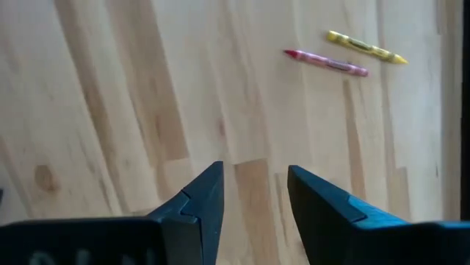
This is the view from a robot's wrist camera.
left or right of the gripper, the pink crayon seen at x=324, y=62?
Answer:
Confirmed: right.
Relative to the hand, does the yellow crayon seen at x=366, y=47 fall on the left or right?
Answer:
I'm going with right.
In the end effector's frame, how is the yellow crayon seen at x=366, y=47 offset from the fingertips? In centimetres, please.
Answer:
Shift 12.6 centimetres right, 5.2 centimetres up and 17.4 centimetres forward.
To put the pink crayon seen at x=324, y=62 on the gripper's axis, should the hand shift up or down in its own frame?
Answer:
In the gripper's own frame, the vertical direction toward the pink crayon seen at x=324, y=62 is up.
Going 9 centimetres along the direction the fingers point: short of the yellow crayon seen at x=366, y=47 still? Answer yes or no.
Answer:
yes
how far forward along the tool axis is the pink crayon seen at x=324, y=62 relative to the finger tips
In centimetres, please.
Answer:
Looks like 16.8 centimetres.
